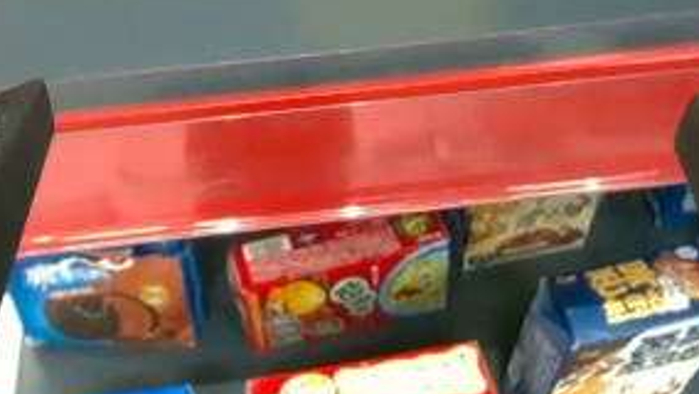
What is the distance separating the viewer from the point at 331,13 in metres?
0.221

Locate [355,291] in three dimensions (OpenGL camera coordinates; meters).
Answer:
(0.003, -0.064, -0.555)

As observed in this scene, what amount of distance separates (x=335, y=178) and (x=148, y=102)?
0.175 ft

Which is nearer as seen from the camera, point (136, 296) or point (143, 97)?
point (143, 97)

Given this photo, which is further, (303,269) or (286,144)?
(303,269)

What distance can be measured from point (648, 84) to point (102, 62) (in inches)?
5.73

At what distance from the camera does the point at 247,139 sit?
0.208m

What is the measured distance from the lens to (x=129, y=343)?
0.574 metres

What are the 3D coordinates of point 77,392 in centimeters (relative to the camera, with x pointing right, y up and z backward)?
(-19.0, -13.6, -55.8)

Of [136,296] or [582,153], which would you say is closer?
[582,153]

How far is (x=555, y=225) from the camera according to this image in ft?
1.989

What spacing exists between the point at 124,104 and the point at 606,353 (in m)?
0.335

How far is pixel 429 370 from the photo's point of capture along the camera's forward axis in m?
0.483

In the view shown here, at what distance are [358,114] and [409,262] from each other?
0.343m

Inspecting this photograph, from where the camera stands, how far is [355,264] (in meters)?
0.531

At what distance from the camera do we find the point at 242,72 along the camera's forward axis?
0.207 meters

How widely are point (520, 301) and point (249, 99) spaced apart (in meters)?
0.442

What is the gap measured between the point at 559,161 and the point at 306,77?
7.4 cm

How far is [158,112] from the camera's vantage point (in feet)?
0.660

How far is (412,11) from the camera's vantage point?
222 mm

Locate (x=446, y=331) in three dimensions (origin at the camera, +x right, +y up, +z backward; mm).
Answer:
(69, -96, -591)
